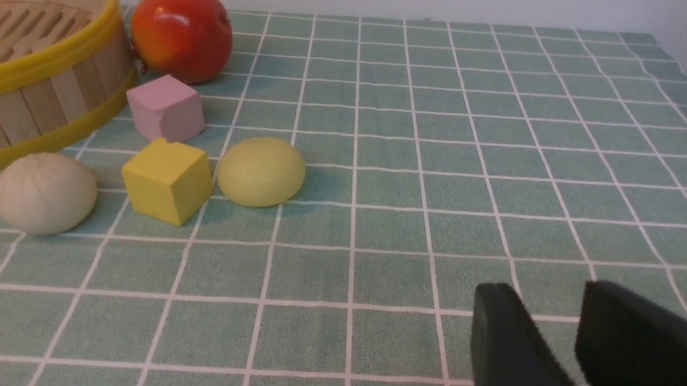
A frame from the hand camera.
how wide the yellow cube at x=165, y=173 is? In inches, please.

2.1 inches wide.

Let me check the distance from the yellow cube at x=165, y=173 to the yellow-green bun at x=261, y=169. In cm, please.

They're about 5.5 centimetres apart.

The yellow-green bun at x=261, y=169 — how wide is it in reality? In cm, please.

Around 5.5 centimetres across.

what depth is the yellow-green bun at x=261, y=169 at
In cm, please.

Looks like 29.9 centimetres.

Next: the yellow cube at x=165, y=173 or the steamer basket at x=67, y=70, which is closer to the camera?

The yellow cube, it seems.

